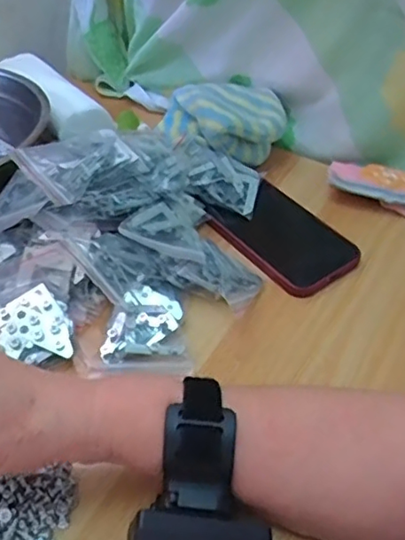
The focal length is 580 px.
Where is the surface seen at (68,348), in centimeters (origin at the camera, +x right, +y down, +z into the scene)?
(-9.3, 5.4, 40.4)

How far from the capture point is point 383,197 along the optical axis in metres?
0.525

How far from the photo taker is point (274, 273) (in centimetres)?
46.8

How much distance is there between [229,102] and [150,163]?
14.2cm

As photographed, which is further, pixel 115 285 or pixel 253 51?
pixel 253 51

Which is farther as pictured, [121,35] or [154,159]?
[121,35]

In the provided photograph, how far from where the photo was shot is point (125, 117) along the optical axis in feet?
2.015

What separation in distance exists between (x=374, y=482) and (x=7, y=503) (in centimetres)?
20.1

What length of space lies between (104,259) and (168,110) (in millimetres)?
272

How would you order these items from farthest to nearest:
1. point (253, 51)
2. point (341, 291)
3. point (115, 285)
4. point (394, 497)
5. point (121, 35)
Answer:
point (121, 35), point (253, 51), point (341, 291), point (115, 285), point (394, 497)

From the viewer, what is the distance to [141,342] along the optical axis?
40.5 centimetres

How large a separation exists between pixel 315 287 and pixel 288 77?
0.779 ft

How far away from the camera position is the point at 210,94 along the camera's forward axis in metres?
0.580

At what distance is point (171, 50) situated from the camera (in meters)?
0.593

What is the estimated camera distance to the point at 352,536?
309 millimetres

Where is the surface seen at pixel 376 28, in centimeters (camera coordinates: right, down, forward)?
(15.2, -21.2, 50.7)

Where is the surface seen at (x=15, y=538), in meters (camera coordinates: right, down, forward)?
(-0.103, 0.147, 0.322)

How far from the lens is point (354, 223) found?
1.692 feet

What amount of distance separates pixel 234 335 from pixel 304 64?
0.295 meters

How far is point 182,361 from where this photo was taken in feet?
1.323

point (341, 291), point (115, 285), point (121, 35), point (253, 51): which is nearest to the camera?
point (115, 285)

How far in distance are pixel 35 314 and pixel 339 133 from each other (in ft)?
1.148

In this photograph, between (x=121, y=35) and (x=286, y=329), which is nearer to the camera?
(x=286, y=329)
